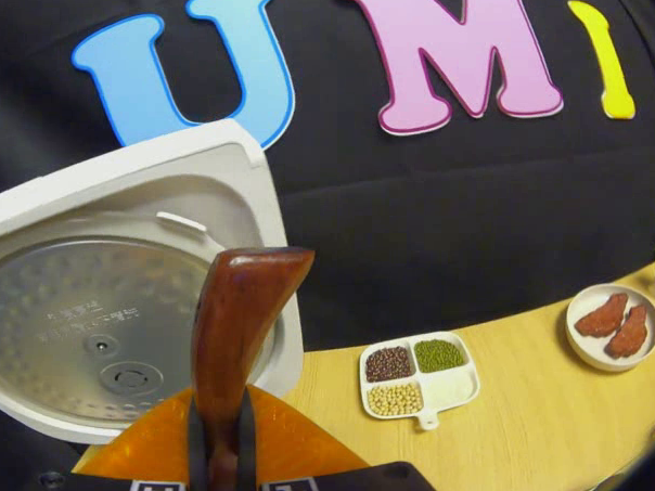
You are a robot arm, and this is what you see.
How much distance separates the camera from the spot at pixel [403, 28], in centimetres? The depth is 40.5 cm.
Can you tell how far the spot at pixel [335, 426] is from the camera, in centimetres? I'd estimate 38.5 cm.
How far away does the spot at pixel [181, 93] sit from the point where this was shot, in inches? About 15.9 in from the camera.
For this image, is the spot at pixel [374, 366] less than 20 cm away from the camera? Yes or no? No.
